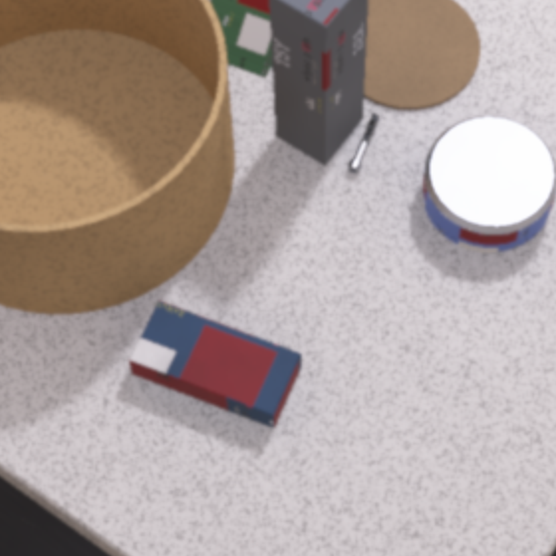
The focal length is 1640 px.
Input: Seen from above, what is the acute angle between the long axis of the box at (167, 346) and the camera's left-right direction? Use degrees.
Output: 23
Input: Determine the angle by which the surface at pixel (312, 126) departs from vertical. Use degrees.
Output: 0
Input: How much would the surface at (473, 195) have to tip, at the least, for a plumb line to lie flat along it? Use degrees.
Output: 90
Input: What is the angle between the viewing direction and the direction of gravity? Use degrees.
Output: 25
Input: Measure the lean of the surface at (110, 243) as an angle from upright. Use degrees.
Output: 0
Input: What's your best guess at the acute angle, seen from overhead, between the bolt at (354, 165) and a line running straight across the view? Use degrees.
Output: 69
